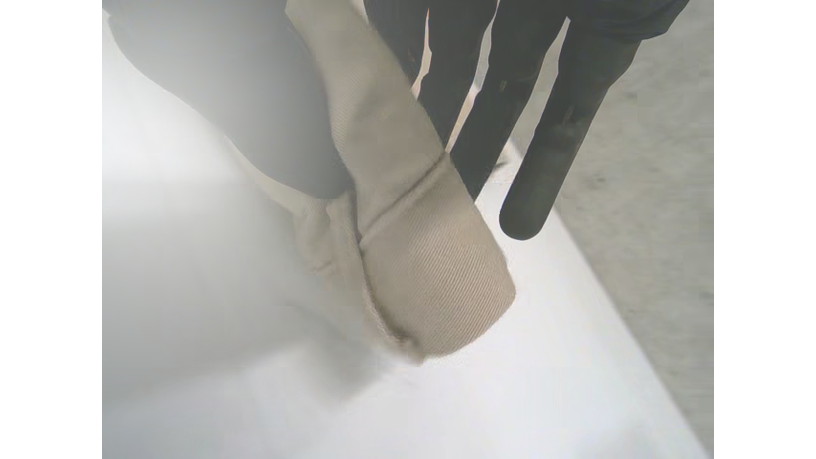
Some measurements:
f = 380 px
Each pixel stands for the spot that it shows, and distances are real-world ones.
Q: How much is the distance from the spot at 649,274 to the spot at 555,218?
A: ~0.147 metres
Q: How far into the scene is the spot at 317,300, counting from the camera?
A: ~0.156 metres
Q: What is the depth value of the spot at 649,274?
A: ~0.523 metres
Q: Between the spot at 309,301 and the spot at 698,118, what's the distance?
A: ~0.545 metres
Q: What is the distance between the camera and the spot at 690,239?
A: ~0.490 metres
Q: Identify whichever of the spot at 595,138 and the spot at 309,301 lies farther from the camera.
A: the spot at 595,138
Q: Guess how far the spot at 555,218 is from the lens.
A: ~0.563 metres
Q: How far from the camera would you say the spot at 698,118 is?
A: ~0.471 metres
